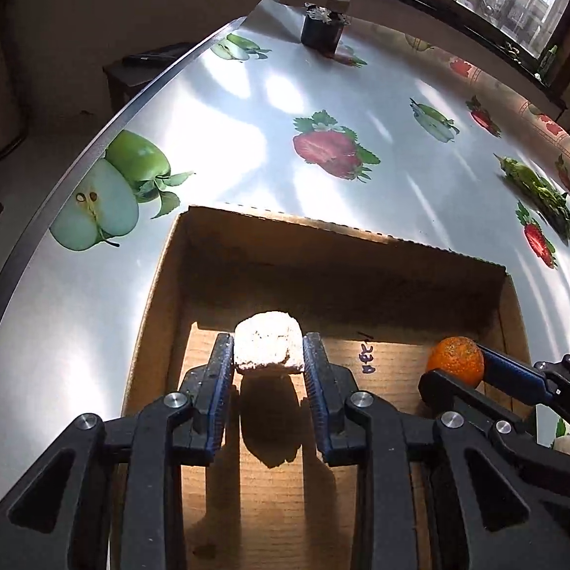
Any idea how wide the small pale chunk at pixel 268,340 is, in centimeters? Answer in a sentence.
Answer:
Width-wise, the small pale chunk at pixel 268,340 comes in at 2.4 cm.
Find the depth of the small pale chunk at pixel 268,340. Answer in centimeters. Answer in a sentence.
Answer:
The small pale chunk at pixel 268,340 sits 10.0 cm from the camera.
